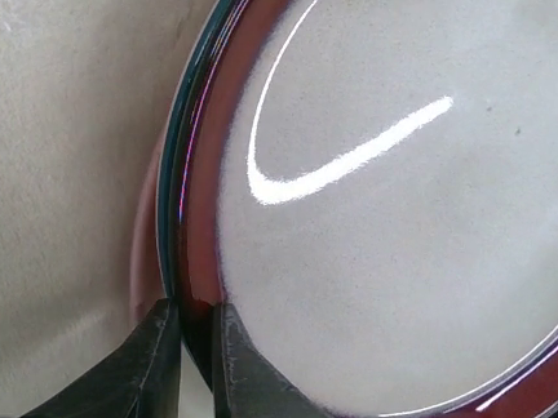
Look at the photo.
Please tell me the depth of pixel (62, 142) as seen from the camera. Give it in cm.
Close to 14.5 cm.
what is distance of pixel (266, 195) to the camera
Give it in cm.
Roughly 15.9 cm from the viewpoint.
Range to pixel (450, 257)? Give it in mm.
The depth is 207 mm.
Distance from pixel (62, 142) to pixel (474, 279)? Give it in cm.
That's roughly 15.5 cm.
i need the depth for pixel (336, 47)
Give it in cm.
Depth: 15.8 cm.
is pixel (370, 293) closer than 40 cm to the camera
yes
